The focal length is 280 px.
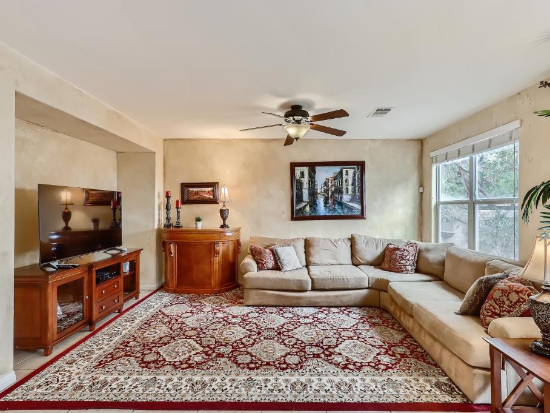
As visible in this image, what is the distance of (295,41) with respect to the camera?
2.03 metres

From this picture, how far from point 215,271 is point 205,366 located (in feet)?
6.84

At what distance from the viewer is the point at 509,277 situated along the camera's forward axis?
2.33 metres

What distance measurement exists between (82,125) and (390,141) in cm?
468

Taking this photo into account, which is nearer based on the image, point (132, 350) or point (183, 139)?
point (132, 350)

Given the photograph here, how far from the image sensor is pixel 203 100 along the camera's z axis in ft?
10.4

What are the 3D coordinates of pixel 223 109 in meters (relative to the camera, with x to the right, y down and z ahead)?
(-0.64, -1.20, 3.44)

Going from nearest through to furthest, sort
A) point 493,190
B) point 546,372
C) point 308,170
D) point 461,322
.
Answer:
point 546,372, point 461,322, point 493,190, point 308,170

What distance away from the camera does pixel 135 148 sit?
4.40m

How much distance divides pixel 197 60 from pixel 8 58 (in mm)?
1431

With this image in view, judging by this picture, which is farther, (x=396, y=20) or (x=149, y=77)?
(x=149, y=77)

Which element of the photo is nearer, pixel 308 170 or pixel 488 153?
pixel 488 153

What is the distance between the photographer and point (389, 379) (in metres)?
2.20

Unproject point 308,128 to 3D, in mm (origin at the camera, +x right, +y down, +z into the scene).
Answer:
(391, -912, 3249)

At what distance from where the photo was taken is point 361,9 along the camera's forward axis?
1.68 metres

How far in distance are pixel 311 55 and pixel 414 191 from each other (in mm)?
3718

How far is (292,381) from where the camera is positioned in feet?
7.16

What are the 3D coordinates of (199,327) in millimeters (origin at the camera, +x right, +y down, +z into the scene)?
(-865, 1394, 3200)

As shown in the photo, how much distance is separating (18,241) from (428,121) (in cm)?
523

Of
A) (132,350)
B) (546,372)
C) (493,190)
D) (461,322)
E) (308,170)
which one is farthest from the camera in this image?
(308,170)

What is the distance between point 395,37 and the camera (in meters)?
1.97

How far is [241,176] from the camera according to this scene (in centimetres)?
502

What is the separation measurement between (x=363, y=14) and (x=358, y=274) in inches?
122
